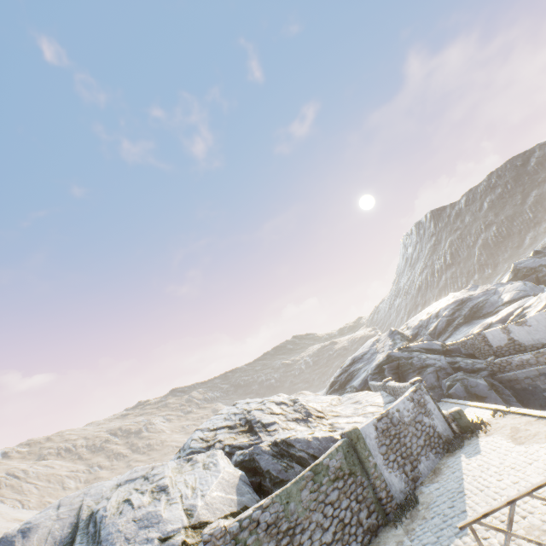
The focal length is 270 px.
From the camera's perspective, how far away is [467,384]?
20.4m

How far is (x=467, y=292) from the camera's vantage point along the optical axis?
3641cm

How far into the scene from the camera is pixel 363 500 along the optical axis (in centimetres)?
1040

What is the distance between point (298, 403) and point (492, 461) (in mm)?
12690

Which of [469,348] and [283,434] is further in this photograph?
[469,348]

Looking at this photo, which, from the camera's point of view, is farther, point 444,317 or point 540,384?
point 444,317

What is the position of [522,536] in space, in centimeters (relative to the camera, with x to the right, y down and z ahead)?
(591, 623, 646)

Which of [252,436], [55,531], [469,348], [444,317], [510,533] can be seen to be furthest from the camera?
[444,317]

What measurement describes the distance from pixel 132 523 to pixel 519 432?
15812 mm

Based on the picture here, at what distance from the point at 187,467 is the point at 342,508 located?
7151mm

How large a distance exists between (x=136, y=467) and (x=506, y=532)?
588 inches

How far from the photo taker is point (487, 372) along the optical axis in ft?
68.7

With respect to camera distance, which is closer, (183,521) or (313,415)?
(183,521)

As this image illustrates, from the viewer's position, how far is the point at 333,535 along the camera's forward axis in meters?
9.36

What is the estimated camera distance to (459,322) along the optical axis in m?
30.9

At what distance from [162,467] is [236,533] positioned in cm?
671

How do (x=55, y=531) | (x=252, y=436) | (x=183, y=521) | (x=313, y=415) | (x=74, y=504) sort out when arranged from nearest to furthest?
(x=183, y=521) → (x=55, y=531) → (x=74, y=504) → (x=252, y=436) → (x=313, y=415)

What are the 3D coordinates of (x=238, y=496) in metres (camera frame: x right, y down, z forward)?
(-1.44, 9.27, 11.34)

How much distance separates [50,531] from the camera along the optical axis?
10555 mm

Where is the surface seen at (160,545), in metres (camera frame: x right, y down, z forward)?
(-3.47, 8.44, 8.45)

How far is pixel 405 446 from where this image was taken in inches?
491

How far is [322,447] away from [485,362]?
17.4 m

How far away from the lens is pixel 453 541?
8070 millimetres
